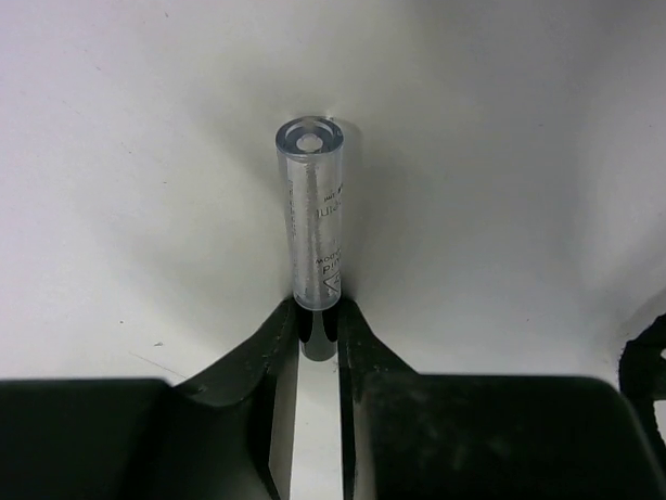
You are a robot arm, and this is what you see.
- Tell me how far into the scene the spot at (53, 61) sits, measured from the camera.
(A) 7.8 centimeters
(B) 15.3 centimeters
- A
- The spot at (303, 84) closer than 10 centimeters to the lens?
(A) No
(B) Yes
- B
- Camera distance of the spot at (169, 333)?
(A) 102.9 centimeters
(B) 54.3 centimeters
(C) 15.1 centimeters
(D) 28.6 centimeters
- C
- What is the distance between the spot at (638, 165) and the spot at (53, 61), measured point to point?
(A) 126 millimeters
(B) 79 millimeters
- A
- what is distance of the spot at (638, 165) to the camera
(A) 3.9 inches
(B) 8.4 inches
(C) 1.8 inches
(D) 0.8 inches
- A
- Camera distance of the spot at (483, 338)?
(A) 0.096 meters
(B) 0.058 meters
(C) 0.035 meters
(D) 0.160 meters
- D
